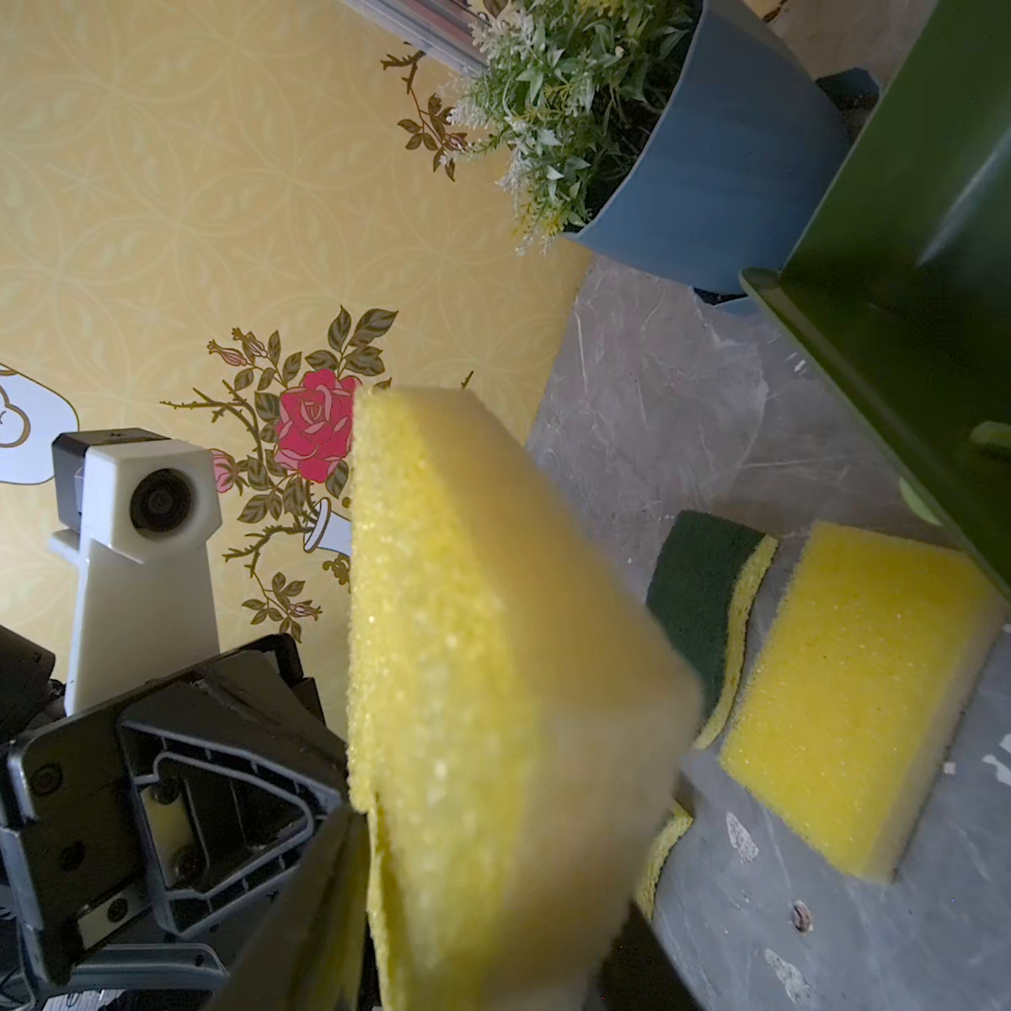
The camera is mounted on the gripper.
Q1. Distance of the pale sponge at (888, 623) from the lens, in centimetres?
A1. approx. 21.1 centimetres

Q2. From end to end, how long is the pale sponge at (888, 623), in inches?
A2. approx. 4.4 inches

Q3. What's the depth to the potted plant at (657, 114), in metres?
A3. approx. 0.297 metres

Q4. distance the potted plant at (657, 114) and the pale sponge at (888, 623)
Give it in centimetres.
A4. approx. 25.3 centimetres

